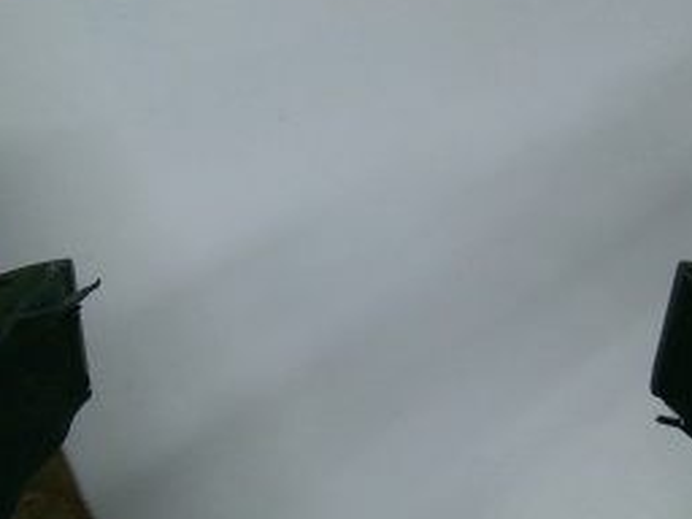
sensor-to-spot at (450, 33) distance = 35.5 centimeters
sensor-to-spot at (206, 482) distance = 21.6 centimeters
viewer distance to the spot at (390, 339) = 25.6 centimeters
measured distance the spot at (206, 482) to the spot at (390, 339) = 9.6 centimeters
